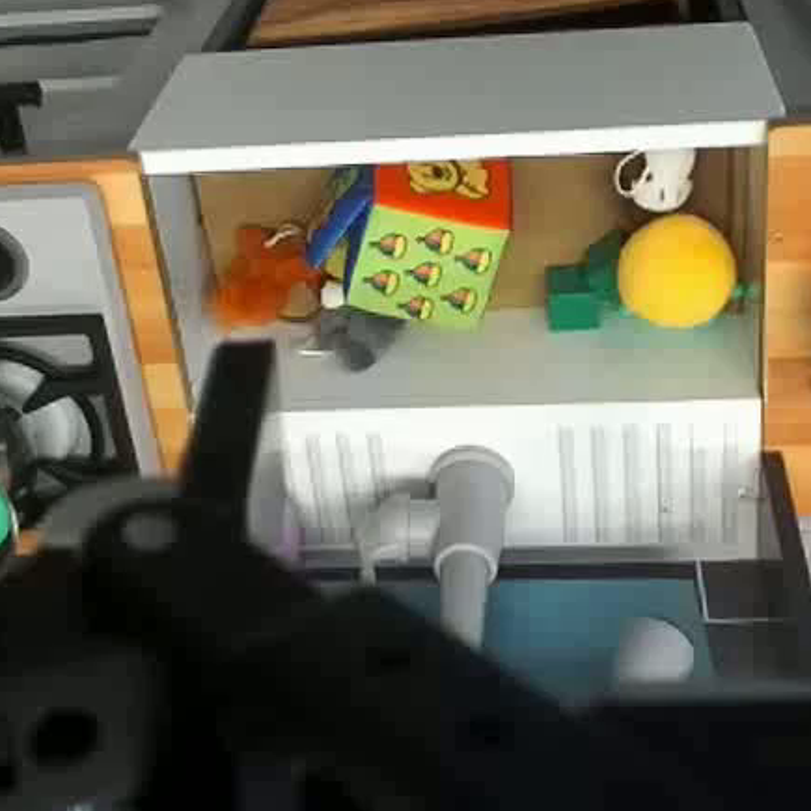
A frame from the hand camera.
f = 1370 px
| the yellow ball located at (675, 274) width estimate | 6.7 centimeters |
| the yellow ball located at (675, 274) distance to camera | 78.7 centimeters |
